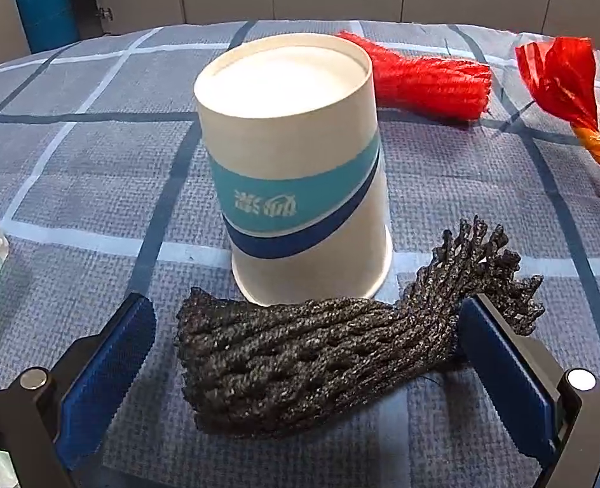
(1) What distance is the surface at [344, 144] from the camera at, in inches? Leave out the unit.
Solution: 4.0
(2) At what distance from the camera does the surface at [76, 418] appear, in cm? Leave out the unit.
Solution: 6.8
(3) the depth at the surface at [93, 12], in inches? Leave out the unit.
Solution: 54.7
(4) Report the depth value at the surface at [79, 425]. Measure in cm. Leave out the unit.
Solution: 6.8
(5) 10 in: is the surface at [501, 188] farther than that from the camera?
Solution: no
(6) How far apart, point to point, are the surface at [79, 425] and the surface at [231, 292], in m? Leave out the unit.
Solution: 0.096
